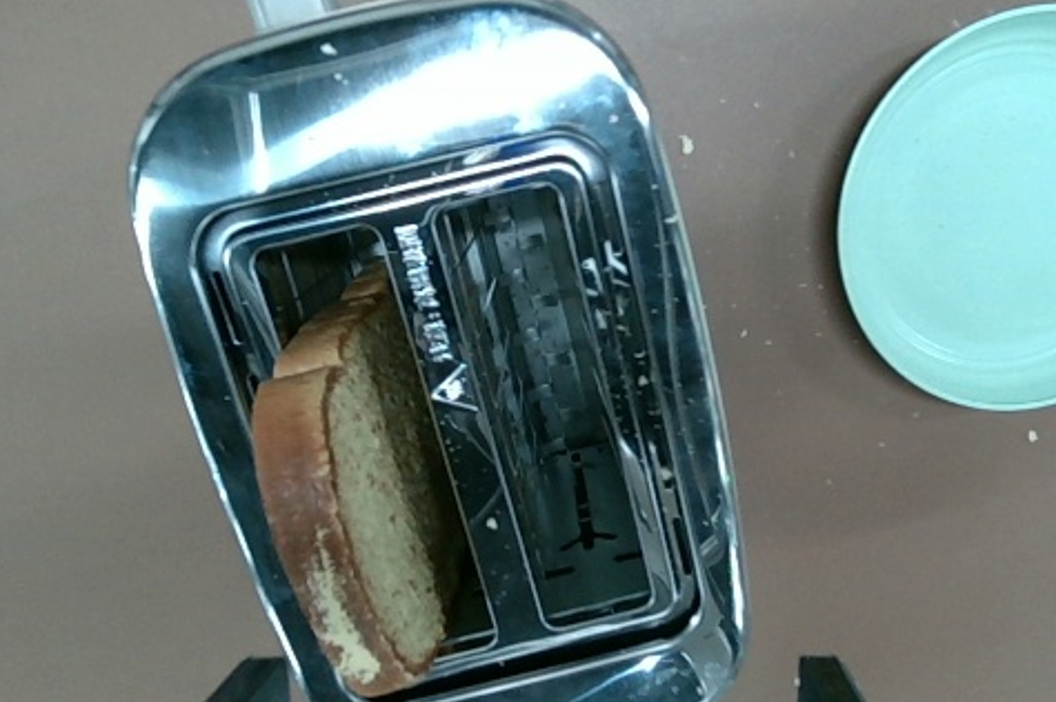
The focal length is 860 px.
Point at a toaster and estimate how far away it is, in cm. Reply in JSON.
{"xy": [456, 141], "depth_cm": 23.5}
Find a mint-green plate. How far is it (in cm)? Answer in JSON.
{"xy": [1034, 194], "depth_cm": 43.8}
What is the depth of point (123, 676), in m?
0.47
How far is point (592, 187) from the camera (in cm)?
24.3
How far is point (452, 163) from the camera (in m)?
0.24
